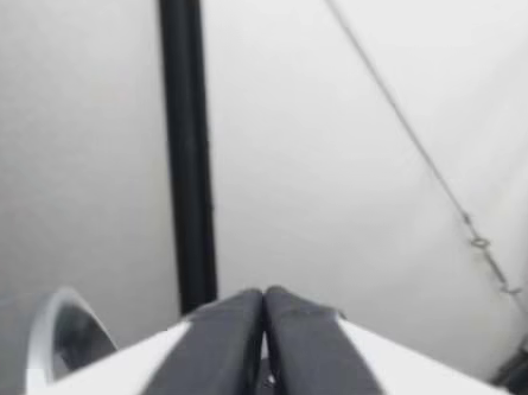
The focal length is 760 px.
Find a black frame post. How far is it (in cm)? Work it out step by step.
Pixel: (184, 87)
Opposite edges: (170, 151), (206, 148)
Span in pixels = √((206 - 170)² + (151 - 148)²) = 36 px
Physical span ≈ 2.2 cm
Depth = focal length · physical span / span in pixels = 760 · 2.2 / 36 = 46.4 cm
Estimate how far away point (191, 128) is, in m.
0.432
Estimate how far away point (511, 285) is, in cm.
78.1
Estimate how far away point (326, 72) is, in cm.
51.0
